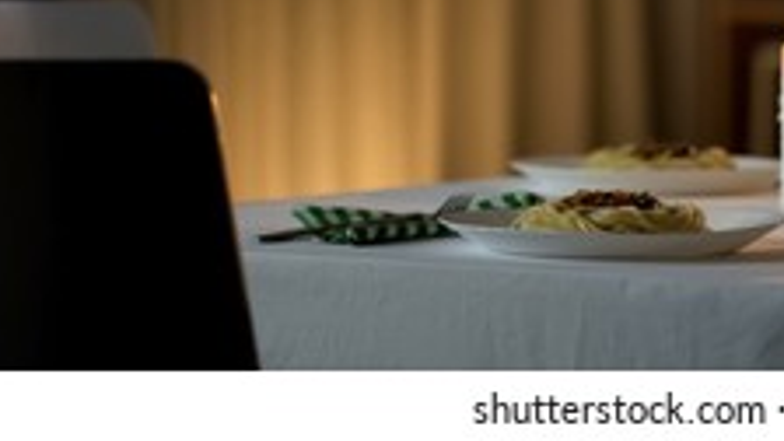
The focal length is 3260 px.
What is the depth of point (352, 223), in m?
2.36
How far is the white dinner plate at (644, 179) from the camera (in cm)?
278.7
